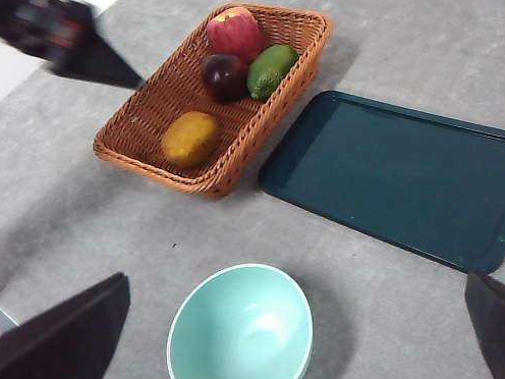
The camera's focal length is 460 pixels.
Along the gripper's pointing direction, the dark teal plate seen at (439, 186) lies ahead of the fingertips by 0.316 metres.
To aim directly at the bowl seen at (240, 332), the end effector must shift, in its own camera frame, down.
Along where the gripper points, the separation between its tips and the bowl seen at (240, 332) is 0.229 metres.
Measured sideways from the fingers, the position of the dark teal plate is 0.140 metres right.
